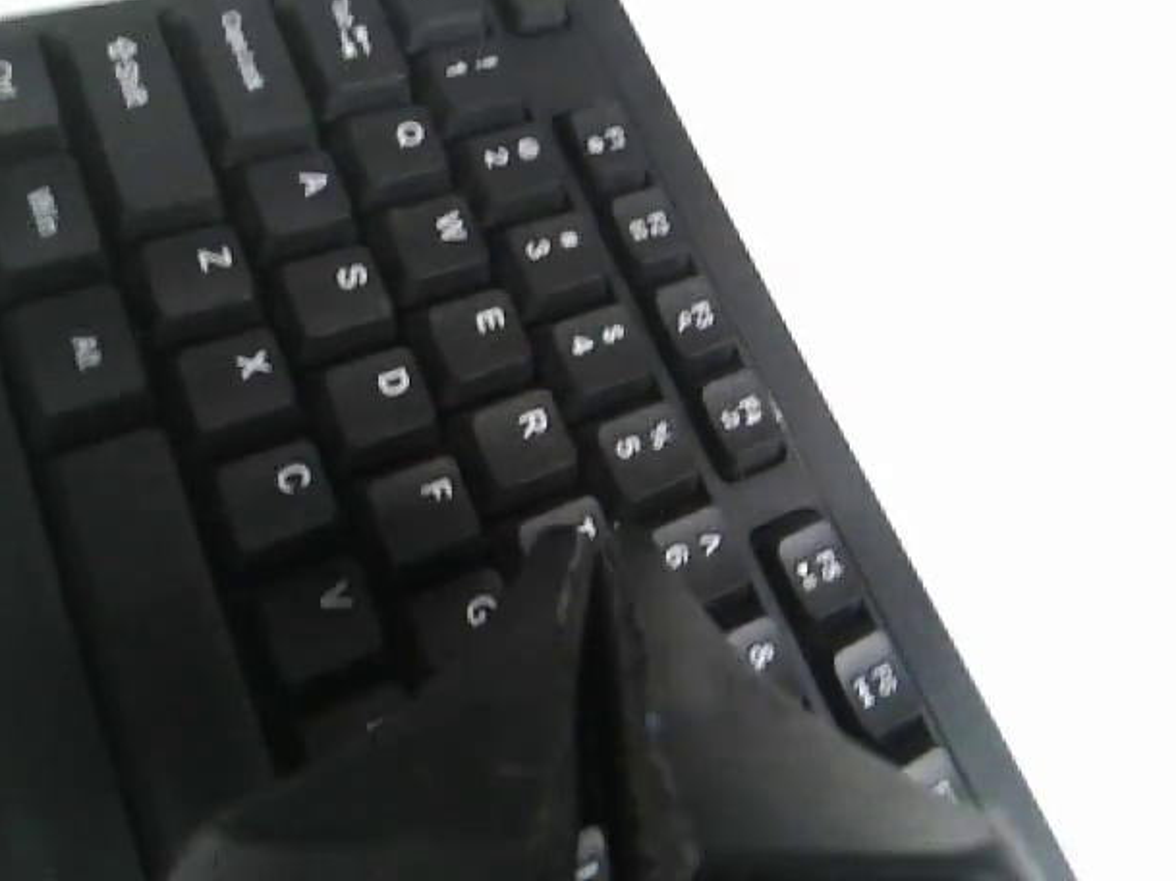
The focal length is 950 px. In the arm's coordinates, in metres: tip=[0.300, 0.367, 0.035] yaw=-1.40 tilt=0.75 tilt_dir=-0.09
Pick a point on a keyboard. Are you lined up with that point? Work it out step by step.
Keyboard: at (362, 281)
Spot straight below the gripper: (545, 660)
Offset right in the picture ~ -0.033 m
Offset up in the picture ~ 0.060 m
Picture right, in the arm's axes = (cos(yaw), sin(yaw)) = (cos(-1.40), sin(-1.40)) = (0.170, -0.985)
Picture up, in the arm's axes = (-sin(yaw), cos(yaw)) = (0.985, 0.170)
Move = offset right * picture right + offset up * picture up = -0.033 * (0.170, -0.985) + 0.060 * (0.985, 0.170) = (0.053, 0.043) m
Goal = tip + move = (0.300, 0.367) + (0.053, 0.043) = (0.353, 0.410) m
Length of the move = sqrt(0.053**2 + 0.043**2) = 0.068 m
Lined up (within 0.02 m)? 0.068 >= 0.02, so no
